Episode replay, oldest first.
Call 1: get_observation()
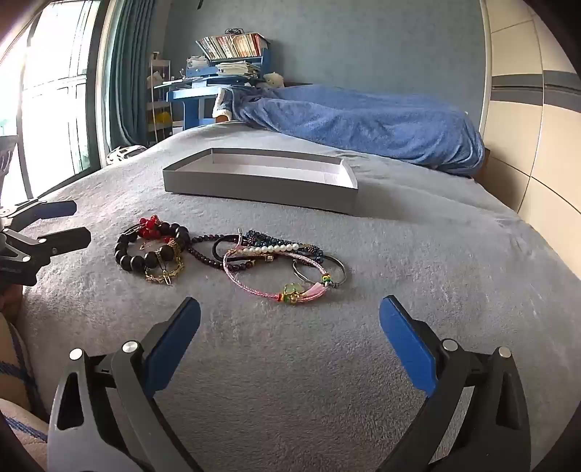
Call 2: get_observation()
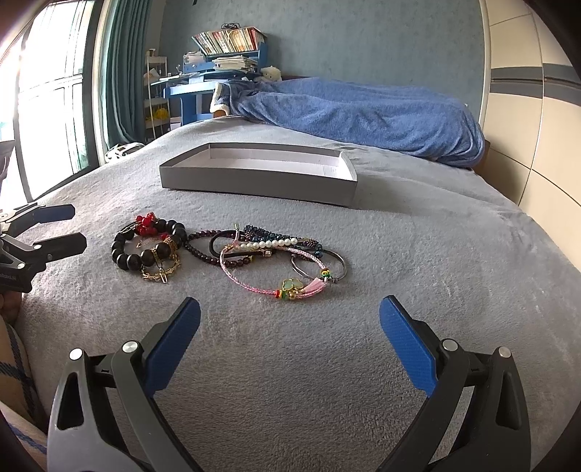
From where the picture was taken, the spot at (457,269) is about nineteen centimetres away.
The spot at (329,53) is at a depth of one hundred thirty-one centimetres.
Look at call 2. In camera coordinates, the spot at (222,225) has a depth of twenty-four centimetres.
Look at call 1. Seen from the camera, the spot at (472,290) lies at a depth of eighteen centimetres.
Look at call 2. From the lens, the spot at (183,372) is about ten centimetres away.
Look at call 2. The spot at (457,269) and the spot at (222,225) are twenty-six centimetres apart.
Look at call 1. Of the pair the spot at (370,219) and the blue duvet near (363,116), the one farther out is the blue duvet near (363,116).
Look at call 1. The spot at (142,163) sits forty-four centimetres from the camera.
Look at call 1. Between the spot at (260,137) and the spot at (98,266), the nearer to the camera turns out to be the spot at (98,266).
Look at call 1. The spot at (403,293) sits seventeen centimetres from the camera.
